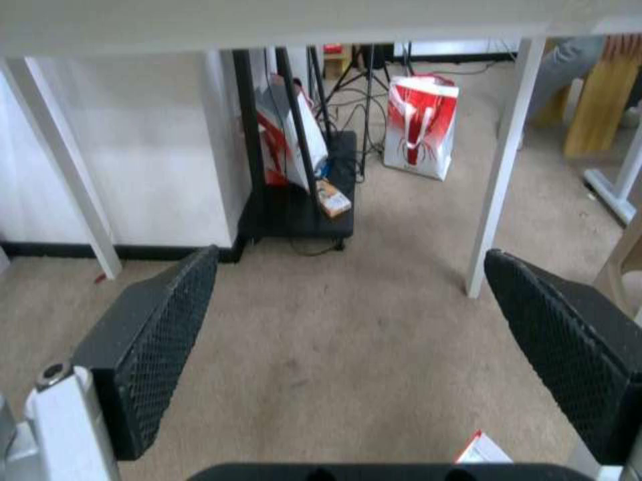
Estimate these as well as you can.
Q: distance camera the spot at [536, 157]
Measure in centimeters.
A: The depth is 155.3 cm.
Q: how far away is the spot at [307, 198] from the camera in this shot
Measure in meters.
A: I'd say 1.241 m.
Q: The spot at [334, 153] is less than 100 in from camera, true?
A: yes
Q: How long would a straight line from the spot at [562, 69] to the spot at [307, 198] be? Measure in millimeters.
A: I'd say 1138 mm.
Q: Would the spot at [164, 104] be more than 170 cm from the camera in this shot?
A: no
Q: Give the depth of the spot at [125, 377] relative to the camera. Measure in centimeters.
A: About 6.7 cm from the camera.
